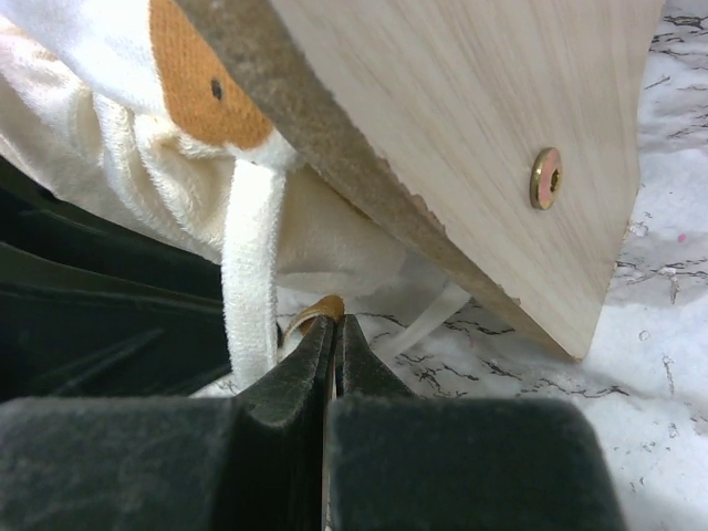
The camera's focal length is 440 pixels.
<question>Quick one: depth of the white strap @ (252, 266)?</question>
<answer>3.4 inches or so.</answer>
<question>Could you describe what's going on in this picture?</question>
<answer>Dark gripper fingers reach in from the bottom, close to a soft cream and white fabric item with an orange-brown patch and pale straps. A light wood-grain board with a brass-coloured fastener slants across the upper right. Everything is over a white, marble-patterned surface.</answer>
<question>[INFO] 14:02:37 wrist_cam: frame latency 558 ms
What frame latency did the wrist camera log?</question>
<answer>558 ms</answer>
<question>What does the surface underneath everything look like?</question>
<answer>It is a white surface with dark, marble-like veining.</answer>
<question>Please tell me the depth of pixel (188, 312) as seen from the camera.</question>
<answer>Close to 5.0 inches.</answer>
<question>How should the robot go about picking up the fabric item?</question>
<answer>Pinch a fold of the soft cloth gently and lift slowly, making sure that its straps don't snag on the board.</answer>
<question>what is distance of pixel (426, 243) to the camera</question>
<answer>2.6 inches, roughly.</answer>
